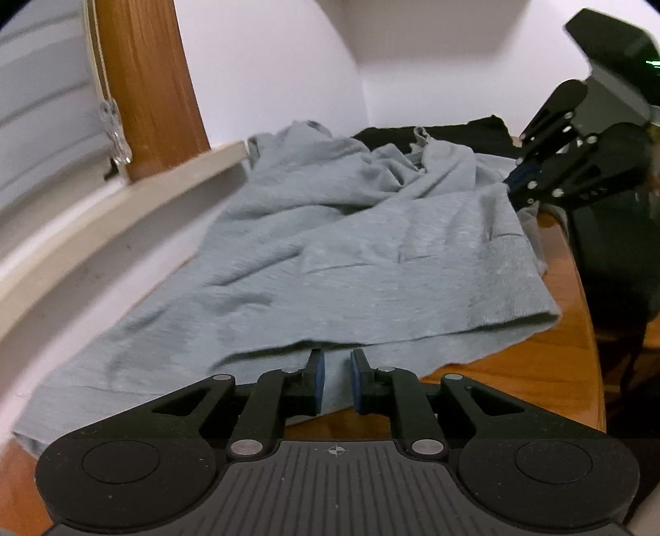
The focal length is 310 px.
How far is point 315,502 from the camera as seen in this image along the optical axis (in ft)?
0.142

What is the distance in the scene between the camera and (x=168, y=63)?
0.854 feet

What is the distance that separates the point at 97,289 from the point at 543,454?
0.367 m

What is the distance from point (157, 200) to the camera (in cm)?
27.8

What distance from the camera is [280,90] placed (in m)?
0.484

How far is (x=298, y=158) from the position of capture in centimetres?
34.9

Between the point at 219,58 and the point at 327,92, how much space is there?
12.03 inches

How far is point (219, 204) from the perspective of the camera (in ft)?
1.315

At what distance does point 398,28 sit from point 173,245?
2.458 ft

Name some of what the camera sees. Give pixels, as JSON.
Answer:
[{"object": "wooden table", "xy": [569, 289]}]

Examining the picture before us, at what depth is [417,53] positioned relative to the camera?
621 millimetres

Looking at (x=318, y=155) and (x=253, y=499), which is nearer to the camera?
(x=253, y=499)

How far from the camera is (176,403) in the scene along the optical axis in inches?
2.99

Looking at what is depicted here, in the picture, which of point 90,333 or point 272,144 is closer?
point 90,333

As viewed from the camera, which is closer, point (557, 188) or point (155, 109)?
point (557, 188)

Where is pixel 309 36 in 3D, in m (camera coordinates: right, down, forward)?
(-0.058, -0.528, 0.512)

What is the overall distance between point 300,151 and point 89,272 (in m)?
0.279

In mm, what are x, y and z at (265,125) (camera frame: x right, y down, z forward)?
(-123, -267, 477)
